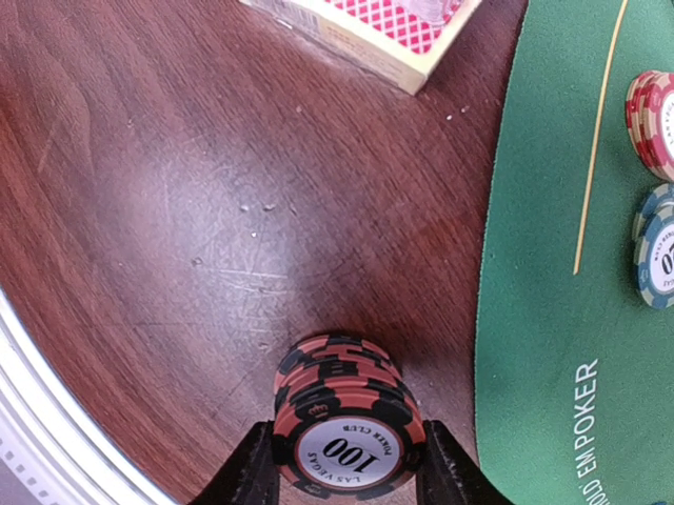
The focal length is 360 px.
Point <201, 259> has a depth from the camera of 11 cm.
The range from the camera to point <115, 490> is 13 cm.
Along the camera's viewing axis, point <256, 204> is 10 cm out.
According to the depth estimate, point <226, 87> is 10 cm from the camera.
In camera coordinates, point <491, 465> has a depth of 12 cm.
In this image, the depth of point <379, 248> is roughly 11 cm.
